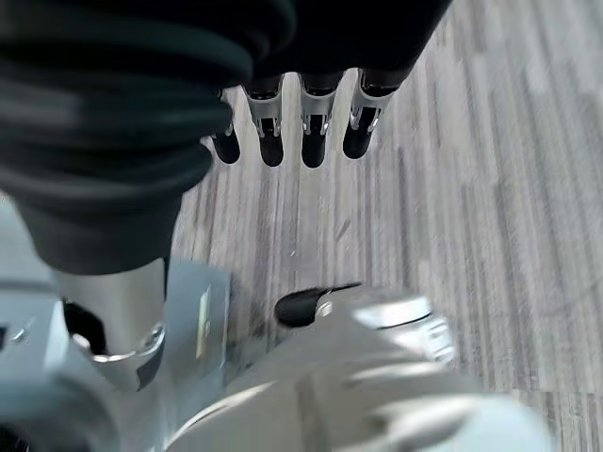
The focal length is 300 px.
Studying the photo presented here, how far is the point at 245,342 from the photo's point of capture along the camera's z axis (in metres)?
0.563

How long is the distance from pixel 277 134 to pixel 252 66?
0.347 ft

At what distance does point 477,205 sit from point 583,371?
33.3 cm

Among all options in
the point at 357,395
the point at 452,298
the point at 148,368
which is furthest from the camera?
the point at 452,298

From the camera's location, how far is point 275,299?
576 millimetres

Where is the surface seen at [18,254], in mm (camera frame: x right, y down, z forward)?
(-158, 9, 175)

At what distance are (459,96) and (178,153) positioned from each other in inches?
30.03

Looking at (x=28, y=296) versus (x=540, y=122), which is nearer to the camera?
(x=28, y=296)

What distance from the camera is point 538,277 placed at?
0.545 m

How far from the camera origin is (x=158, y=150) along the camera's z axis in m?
0.054

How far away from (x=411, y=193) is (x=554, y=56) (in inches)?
17.80

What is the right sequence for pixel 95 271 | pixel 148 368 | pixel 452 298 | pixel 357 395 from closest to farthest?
pixel 95 271 < pixel 148 368 < pixel 357 395 < pixel 452 298

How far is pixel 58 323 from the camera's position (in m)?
0.205

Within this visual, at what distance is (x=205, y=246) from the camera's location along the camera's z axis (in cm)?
61.4

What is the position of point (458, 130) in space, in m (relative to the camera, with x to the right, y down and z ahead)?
(0.361, -0.231, 0.626)

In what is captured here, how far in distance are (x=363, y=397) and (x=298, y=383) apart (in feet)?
0.119

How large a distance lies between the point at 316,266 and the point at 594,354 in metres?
0.502

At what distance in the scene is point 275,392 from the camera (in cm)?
15.9

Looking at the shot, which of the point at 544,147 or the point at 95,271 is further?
the point at 544,147

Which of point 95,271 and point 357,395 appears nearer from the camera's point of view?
point 95,271

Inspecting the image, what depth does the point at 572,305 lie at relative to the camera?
0.526m

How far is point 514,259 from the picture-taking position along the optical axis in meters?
0.557

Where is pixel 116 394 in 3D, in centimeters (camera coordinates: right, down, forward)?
(-14.5, 13.1, 25.3)
